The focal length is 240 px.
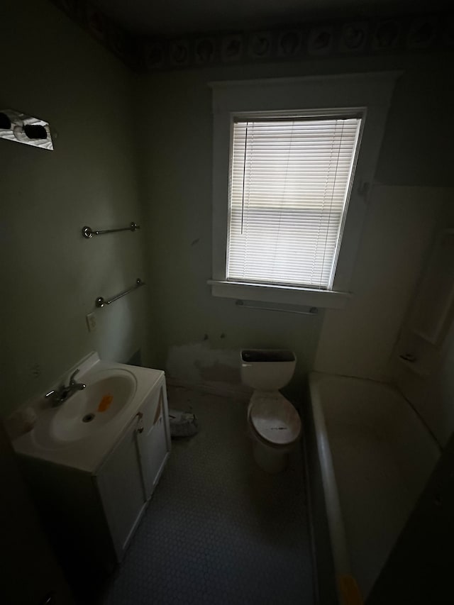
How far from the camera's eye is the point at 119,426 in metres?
1.10

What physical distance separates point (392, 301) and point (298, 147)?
1181mm

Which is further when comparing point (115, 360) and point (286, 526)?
point (115, 360)

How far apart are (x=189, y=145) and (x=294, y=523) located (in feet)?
7.88

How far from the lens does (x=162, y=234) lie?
72.7 inches

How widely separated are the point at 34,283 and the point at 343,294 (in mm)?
1777

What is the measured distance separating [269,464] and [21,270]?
1.76 m

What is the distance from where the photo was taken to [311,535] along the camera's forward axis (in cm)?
133

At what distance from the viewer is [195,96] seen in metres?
1.50

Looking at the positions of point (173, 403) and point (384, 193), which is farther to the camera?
point (173, 403)

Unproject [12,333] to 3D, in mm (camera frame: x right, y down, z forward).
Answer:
(-886, 129, 1003)

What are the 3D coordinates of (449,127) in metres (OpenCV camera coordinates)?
(1.18, -0.93, 1.29)

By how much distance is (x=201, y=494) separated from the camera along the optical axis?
1.51 metres

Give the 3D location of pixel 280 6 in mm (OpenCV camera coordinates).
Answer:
(265, -1465, 1200)

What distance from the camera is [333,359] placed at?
1.90 m

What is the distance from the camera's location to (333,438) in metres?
1.80

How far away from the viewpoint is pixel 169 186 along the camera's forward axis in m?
1.72

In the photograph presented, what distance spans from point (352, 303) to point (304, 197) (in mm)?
802

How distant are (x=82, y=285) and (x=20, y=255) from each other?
1.18 ft

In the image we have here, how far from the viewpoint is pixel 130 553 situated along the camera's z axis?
4.11 feet
